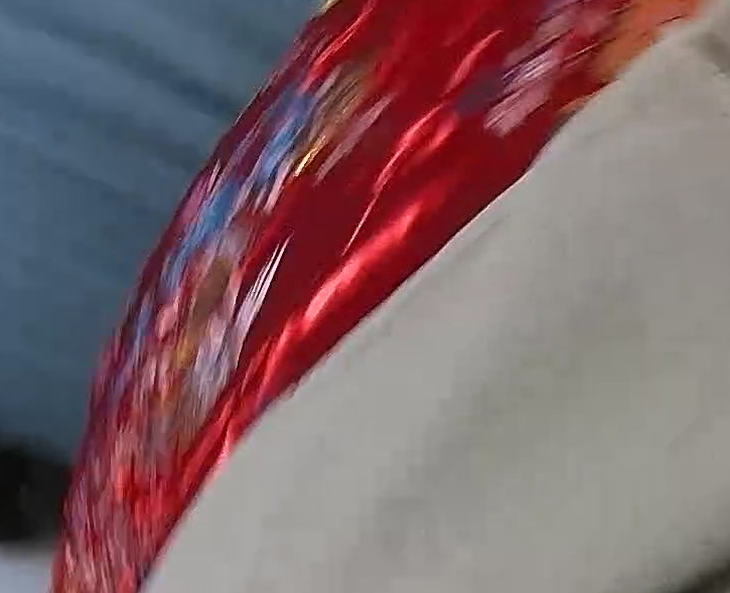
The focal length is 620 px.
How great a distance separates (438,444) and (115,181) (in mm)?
2486

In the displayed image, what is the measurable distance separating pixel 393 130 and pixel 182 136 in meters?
2.177

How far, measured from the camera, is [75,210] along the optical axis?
2.368m

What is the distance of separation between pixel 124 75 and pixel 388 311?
2.382 m

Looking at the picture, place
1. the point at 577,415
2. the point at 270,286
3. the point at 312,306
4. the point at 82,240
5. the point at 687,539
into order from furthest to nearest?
1. the point at 82,240
2. the point at 270,286
3. the point at 312,306
4. the point at 577,415
5. the point at 687,539

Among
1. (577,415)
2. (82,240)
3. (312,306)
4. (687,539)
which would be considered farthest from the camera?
(82,240)

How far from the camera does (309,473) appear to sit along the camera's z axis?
0.233 metres

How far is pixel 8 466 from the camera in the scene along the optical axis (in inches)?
92.50

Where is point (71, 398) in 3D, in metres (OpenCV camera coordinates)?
(-1.399, 0.395, 2.672)

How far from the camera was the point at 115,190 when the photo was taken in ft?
7.785

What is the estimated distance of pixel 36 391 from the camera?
261.5 centimetres

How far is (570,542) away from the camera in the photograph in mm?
116

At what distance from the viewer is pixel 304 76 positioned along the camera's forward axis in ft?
2.933

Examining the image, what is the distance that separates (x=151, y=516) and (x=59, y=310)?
2.349 meters

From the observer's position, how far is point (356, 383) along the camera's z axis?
234mm

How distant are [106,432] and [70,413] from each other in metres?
2.036

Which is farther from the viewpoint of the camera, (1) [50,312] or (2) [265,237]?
(1) [50,312]

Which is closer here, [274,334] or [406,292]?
[406,292]

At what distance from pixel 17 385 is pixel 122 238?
88.1 cm

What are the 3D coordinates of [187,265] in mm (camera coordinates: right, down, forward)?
(-273, -58, 931)

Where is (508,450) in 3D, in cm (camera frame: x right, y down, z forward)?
(3.6, 3.8, 14.8)

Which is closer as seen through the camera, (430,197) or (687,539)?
(687,539)

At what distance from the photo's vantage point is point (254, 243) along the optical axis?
22.53 inches
